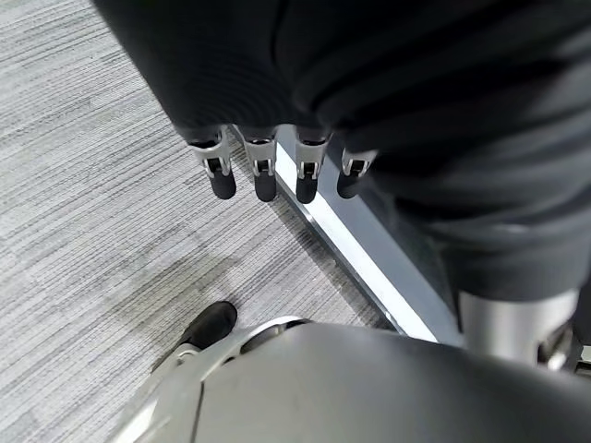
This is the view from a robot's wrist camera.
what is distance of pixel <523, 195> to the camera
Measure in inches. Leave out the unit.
2.7
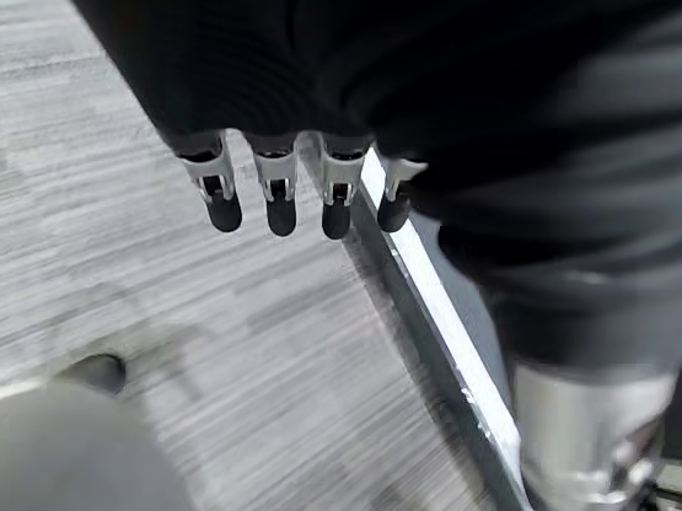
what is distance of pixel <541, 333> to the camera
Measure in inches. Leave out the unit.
3.5
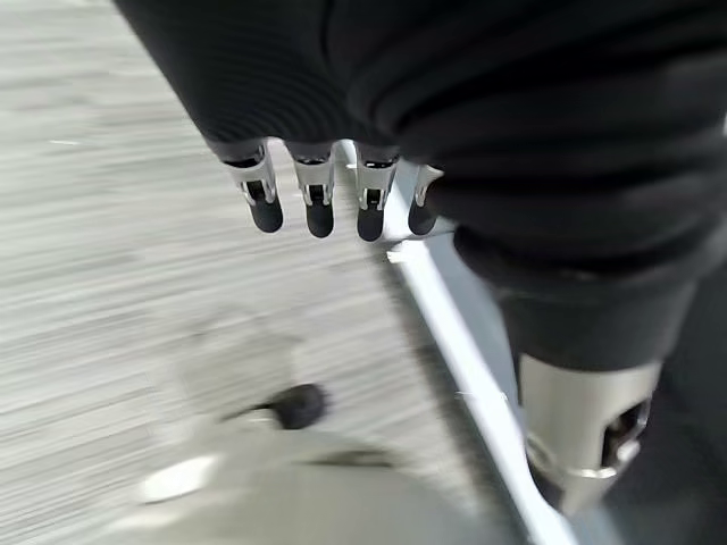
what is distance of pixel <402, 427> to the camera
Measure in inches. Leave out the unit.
23.6
